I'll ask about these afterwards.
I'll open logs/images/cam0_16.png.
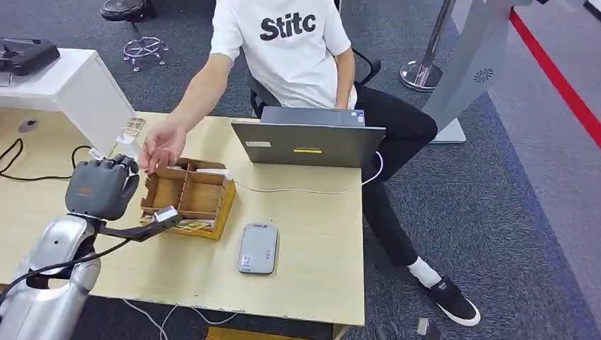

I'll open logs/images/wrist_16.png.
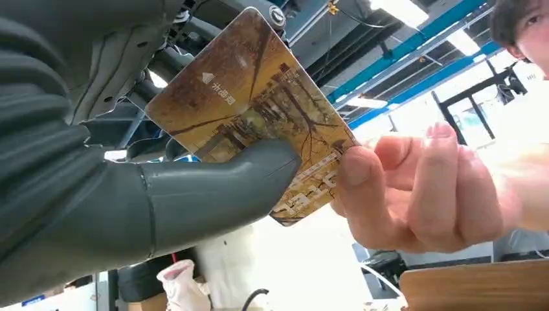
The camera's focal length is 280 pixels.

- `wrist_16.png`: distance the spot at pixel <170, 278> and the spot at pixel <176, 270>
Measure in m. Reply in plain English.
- Straight-line distance, the spot at pixel <170, 278> to the spot at pixel <176, 270>: 0.024 m.
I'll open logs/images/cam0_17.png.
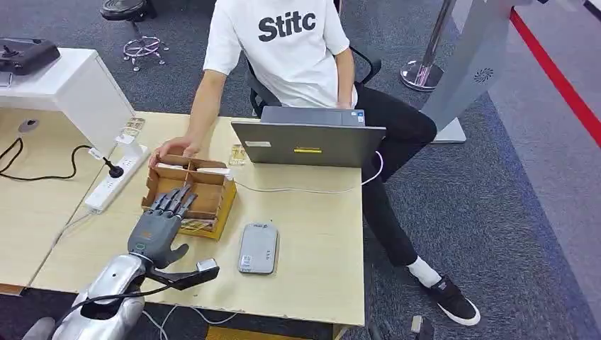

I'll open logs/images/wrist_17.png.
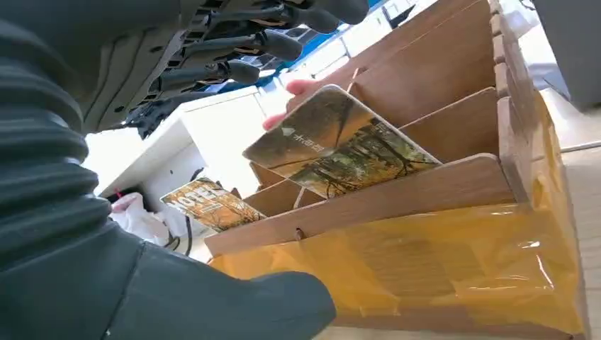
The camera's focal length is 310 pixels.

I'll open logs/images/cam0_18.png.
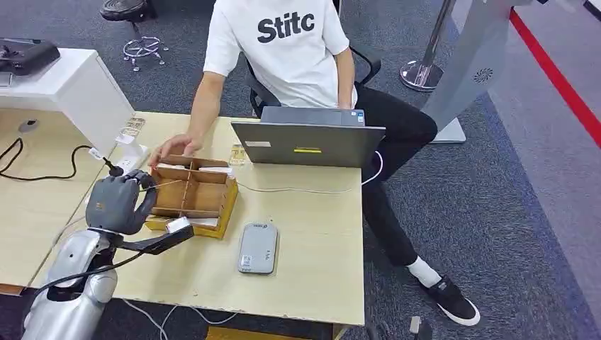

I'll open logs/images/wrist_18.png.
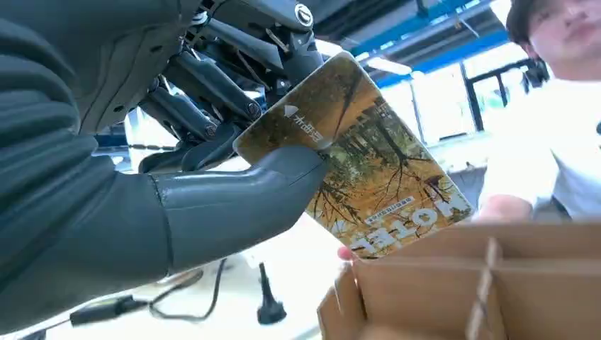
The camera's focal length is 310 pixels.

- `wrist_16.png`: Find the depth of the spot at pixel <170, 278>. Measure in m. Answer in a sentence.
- Relative to the camera, the spot at pixel <170, 278> sits at a depth of 0.739 m.
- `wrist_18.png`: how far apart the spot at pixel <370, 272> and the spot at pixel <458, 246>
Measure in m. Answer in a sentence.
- The estimated distance from the spot at pixel <458, 246> to the spot at pixel <370, 272> is 0.063 m.
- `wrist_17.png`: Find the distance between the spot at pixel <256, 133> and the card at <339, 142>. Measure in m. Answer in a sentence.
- A string stretched from the spot at pixel <256, 133> to the card at <339, 142> would measure 0.538 m.
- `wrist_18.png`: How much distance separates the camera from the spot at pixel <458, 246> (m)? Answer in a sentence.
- Along the camera's viewing axis, the spot at pixel <458, 246> is 0.202 m out.
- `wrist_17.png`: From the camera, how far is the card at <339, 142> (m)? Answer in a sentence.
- Along the camera's viewing axis, the card at <339, 142> is 0.106 m out.
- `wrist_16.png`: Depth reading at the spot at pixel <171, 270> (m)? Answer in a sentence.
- Relative to the camera, the spot at pixel <171, 270> sits at a depth of 0.743 m.
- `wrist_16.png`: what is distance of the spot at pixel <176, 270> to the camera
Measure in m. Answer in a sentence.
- The spot at pixel <176, 270> has a depth from the camera of 0.745 m.
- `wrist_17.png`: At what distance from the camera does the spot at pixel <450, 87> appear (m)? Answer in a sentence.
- The depth of the spot at pixel <450, 87> is 0.209 m.
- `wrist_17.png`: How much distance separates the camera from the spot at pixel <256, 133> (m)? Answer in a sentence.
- Measured from the camera, the spot at pixel <256, 133> is 0.626 m away.
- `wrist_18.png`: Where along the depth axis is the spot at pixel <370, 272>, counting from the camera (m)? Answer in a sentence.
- The range from the camera to the spot at pixel <370, 272> is 0.224 m.
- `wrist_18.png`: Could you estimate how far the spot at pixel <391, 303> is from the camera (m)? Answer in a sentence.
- The camera sees the spot at pixel <391, 303> at a depth of 0.218 m.
